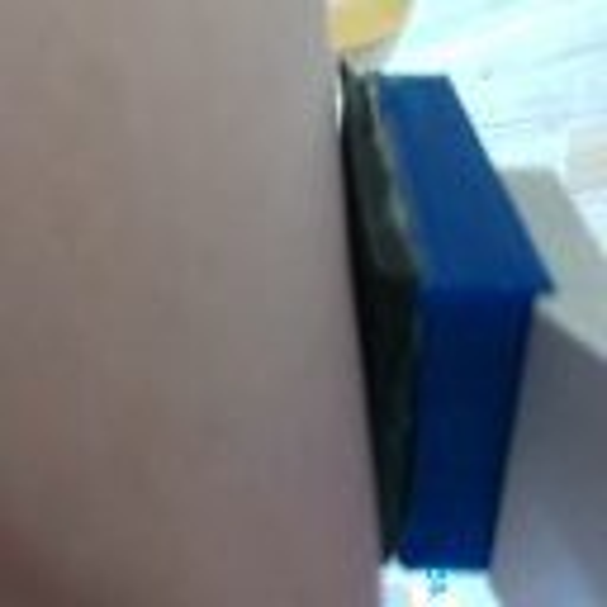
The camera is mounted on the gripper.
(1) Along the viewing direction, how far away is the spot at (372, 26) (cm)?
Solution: Around 30.5 centimetres.
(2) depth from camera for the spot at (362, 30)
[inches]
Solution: Somewhere near 12.0 inches.
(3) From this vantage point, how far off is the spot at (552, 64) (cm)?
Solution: The camera is 36.2 centimetres from the spot at (552, 64).
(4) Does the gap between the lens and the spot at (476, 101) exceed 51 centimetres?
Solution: no
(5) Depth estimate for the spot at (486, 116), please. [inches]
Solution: 14.8 inches or so.
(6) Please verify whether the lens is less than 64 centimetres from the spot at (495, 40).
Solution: yes
